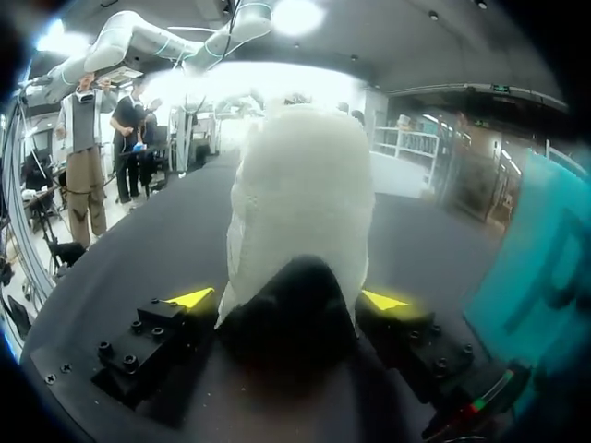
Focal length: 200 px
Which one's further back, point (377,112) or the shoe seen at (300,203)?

Point (377,112)

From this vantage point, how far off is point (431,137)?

About 7.9 feet

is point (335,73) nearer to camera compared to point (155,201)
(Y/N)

N

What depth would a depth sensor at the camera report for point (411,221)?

About 1.0 feet

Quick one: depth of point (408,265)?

About 0.6 feet

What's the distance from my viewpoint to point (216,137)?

About 10.6 feet

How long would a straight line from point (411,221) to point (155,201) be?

About 1.5 feet

